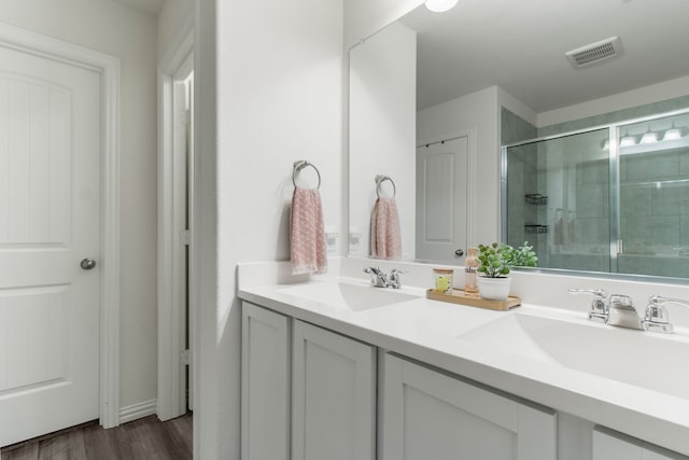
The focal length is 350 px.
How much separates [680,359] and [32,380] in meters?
2.50

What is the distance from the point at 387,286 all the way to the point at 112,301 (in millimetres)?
1509

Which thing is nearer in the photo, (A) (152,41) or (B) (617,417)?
(B) (617,417)

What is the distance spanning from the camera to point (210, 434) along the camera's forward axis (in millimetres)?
1265

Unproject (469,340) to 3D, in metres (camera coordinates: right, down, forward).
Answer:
(0.29, 0.26, 0.81)

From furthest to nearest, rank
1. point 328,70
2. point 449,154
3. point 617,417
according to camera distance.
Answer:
point 328,70
point 449,154
point 617,417

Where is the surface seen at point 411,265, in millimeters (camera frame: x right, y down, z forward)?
(265, 140, 1380)

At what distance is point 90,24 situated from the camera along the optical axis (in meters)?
1.84

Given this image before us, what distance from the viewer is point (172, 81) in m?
1.99

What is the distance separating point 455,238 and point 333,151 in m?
0.70

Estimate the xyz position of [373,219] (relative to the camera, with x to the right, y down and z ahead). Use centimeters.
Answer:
(13, -5, 157)

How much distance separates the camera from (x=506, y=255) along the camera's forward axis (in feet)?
3.51

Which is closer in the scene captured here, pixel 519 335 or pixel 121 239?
pixel 519 335

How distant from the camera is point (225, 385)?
4.12ft

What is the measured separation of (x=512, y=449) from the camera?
56cm

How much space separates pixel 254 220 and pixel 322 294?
0.39 meters

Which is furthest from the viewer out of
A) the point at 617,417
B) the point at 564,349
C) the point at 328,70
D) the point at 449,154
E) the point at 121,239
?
the point at 121,239

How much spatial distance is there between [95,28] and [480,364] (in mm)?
2383

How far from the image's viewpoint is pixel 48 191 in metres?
1.76

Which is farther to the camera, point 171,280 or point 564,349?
point 171,280

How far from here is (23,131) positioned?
66.9 inches

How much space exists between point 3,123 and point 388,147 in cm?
180

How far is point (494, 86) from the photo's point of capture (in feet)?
3.91
